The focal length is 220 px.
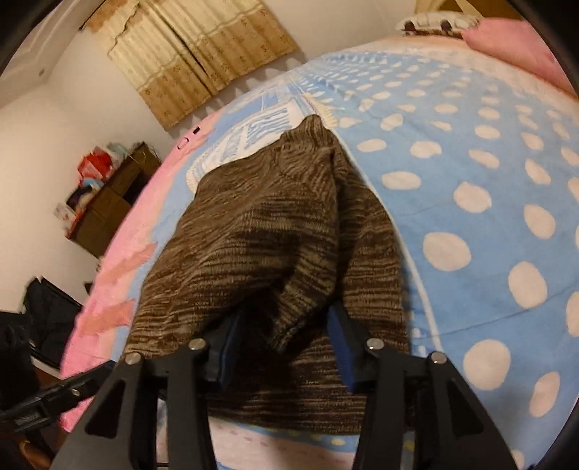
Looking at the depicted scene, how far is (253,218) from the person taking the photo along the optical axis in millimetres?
110

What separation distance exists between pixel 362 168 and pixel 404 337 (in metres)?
0.15

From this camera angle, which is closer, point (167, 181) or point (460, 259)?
point (460, 259)

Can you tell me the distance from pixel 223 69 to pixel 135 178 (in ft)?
4.17

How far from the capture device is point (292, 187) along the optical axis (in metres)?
0.13

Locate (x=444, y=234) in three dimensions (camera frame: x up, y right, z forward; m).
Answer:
(0.008, 0.102, 0.112)

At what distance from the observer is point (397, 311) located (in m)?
0.10

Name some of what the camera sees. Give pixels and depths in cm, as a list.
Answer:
- brown cabinet (105, 206): 129.5 cm

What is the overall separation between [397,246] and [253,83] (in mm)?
2163

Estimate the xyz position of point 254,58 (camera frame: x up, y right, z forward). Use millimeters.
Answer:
(1635, -227, 1404)

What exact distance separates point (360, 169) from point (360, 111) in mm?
144

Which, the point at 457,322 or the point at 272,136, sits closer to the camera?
the point at 457,322

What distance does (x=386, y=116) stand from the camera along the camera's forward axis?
218mm

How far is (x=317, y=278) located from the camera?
106 millimetres

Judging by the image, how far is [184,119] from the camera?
5.938 ft

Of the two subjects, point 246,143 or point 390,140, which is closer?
point 390,140

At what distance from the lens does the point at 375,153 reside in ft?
0.62

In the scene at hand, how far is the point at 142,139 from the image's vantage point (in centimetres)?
186.2
